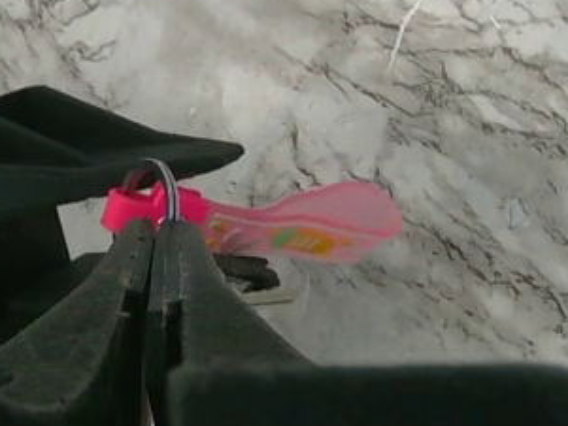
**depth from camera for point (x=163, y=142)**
0.198 meters

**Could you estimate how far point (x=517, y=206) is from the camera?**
0.272 meters

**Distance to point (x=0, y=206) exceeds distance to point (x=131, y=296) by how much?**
0.073 meters

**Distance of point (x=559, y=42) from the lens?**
0.267 meters

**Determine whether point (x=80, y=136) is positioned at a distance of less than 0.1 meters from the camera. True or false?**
False

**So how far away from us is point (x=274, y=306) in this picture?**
0.308 meters

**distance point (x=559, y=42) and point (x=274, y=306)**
0.146 meters

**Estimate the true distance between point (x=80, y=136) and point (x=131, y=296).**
0.119 meters

